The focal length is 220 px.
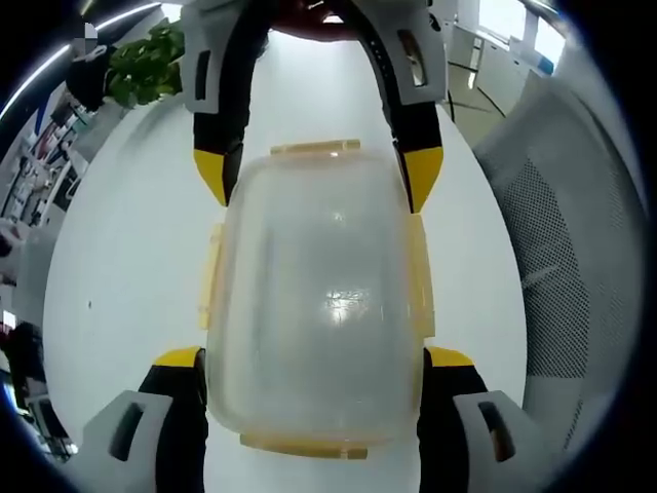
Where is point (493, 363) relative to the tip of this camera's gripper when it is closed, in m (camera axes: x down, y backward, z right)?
(0.049, -0.003, 0.151)

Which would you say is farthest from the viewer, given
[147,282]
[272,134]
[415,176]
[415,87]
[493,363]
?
[272,134]

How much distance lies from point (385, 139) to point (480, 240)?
0.524 ft

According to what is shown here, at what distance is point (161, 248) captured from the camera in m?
0.218

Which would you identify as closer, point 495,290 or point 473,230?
point 495,290

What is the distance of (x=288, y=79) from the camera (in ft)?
1.106

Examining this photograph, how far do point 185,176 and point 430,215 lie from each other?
0.323m

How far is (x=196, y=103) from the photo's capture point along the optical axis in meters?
0.072

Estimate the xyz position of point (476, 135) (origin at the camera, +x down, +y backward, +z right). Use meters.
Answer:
(-0.950, -1.285, 1.267)

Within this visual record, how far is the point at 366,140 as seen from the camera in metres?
0.234

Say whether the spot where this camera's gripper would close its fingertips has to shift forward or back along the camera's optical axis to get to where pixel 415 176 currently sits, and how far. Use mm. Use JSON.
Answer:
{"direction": "back", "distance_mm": 23}

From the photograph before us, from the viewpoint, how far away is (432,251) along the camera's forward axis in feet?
0.571

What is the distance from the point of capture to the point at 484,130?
1.298 metres

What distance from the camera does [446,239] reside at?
0.176 metres

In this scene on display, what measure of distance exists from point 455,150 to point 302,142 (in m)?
0.194

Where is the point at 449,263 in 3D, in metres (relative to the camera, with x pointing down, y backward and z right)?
(0.012, -0.168, 0.109)

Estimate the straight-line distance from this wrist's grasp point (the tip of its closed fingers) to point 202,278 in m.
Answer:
0.138

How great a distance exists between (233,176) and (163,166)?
306mm

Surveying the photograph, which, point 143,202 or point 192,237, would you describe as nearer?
point 192,237

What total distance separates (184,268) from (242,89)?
0.636 feet

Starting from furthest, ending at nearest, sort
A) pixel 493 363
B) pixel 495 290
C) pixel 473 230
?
pixel 473 230 → pixel 495 290 → pixel 493 363

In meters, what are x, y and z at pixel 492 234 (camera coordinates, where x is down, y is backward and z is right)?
(-0.015, -0.171, 0.169)

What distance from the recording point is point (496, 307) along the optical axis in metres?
0.145

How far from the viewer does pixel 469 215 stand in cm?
18.2

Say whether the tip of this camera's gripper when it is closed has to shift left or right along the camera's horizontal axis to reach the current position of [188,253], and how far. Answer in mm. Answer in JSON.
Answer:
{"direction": "left", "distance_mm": 148}

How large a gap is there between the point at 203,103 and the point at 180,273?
18.8 centimetres
